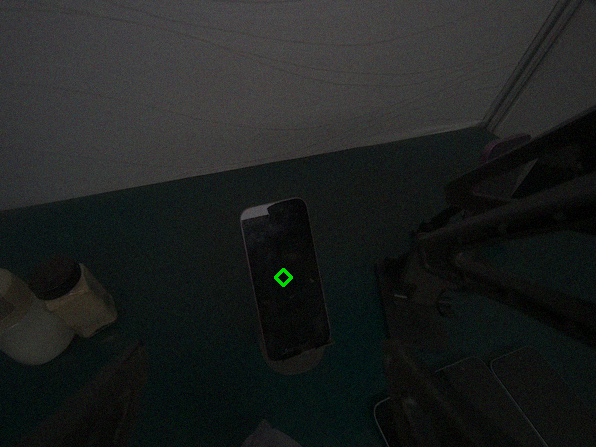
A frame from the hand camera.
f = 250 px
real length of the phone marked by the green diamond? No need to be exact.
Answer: 19 centimeters.
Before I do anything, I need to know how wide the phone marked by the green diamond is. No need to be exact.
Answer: 7 centimeters.
